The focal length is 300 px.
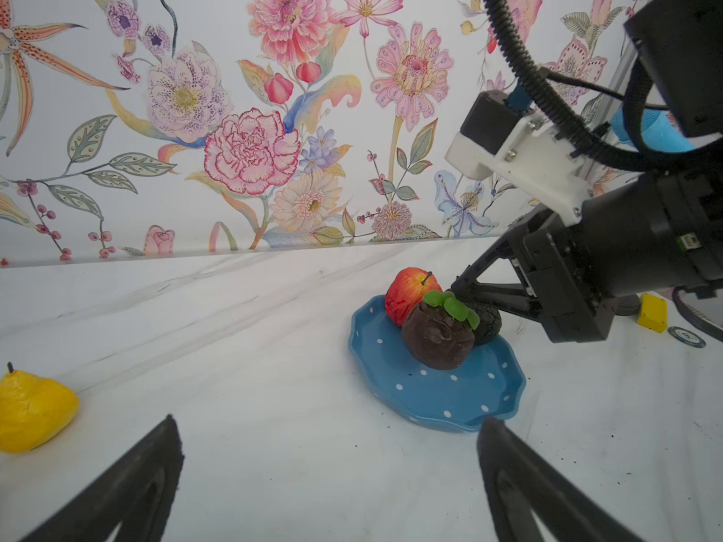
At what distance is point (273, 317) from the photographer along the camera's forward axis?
0.395 m

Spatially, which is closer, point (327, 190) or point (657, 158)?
point (657, 158)

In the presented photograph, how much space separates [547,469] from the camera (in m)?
0.077

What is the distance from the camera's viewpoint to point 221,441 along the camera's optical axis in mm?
258

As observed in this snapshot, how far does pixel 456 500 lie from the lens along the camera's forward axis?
10.18 inches

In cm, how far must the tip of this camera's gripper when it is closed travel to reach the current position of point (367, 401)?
23.4

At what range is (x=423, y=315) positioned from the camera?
264 mm

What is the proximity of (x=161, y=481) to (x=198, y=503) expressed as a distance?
0.618 feet

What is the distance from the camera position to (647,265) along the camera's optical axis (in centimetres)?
16.4

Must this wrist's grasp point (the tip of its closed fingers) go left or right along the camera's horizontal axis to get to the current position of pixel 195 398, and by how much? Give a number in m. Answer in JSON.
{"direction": "left", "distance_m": 0.153}

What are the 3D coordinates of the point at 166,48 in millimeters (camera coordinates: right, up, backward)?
(-265, 283, -380)

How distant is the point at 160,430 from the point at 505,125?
0.218 meters

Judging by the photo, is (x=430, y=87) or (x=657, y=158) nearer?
(x=657, y=158)

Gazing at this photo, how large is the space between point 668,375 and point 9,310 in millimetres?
819

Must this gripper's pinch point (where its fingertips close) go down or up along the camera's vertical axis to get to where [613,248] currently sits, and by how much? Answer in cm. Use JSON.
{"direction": "up", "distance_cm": 5.9}

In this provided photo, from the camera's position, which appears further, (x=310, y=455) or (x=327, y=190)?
(x=327, y=190)

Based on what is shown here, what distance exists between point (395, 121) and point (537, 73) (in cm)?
40.9

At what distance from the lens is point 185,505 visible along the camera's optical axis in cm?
21.7

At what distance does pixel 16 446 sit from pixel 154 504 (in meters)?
0.249

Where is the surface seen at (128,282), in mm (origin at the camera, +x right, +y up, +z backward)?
(-335, -15, -402)

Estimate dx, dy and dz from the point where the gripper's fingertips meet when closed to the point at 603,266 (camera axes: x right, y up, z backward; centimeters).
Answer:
(13.7, 5.1, -8.1)

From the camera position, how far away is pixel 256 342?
13.97 inches

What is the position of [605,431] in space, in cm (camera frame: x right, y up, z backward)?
(24.6, -15.3, -34.2)

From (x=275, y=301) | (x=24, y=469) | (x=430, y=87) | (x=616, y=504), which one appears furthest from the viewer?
(x=430, y=87)

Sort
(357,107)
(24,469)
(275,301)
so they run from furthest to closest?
(357,107), (275,301), (24,469)

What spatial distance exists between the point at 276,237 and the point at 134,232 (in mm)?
236

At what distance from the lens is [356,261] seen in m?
0.546
